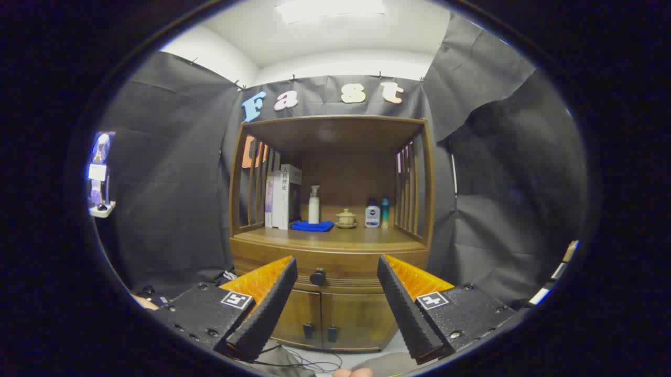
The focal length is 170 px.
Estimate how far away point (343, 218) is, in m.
0.649
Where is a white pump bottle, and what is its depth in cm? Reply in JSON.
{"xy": [313, 206], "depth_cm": 68.5}
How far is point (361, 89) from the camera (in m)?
1.114
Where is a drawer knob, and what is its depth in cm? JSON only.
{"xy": [317, 278], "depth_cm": 32.4}
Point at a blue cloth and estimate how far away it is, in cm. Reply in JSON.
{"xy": [301, 225], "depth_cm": 59.0}
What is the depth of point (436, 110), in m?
0.934
